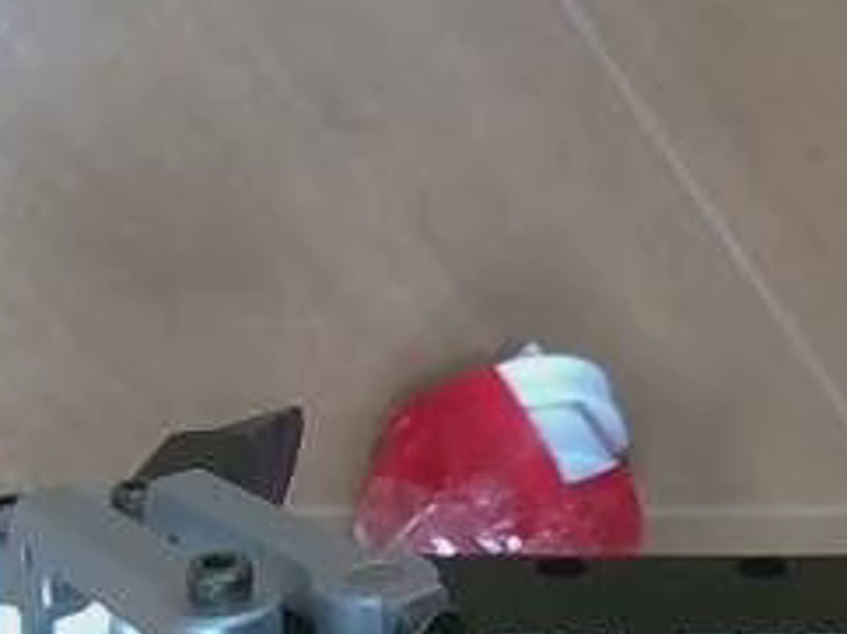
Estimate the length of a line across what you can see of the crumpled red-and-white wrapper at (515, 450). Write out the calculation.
Real span ≈ 4.6 cm
Edge pixels: (374, 453), (626, 449)
Apparent span = √((626 - 374)² + (453 - 449)²) = 252 px
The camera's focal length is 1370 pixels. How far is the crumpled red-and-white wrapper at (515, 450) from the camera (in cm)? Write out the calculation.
Distance = focal length × real span / apparent span = 1370 × 4.6 / 252 = 25.0 cm
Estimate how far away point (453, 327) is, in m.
0.27
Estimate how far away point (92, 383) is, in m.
0.24
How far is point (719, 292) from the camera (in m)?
0.30
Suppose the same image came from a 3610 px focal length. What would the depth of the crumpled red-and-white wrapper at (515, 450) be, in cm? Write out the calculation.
Distance = focal length × real span / apparent span = 3610 × 4.6 / 252 = 65.9 cm
